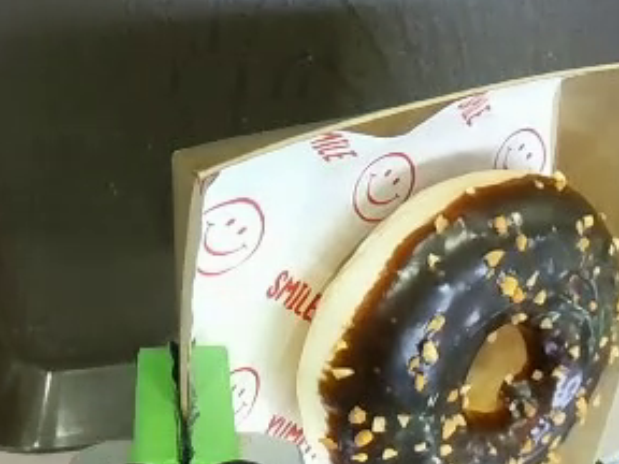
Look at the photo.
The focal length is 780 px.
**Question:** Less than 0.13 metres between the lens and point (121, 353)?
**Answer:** nope

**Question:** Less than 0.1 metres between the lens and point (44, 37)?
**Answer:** nope

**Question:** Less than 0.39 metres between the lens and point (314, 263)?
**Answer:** yep

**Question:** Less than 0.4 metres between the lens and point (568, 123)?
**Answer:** yep

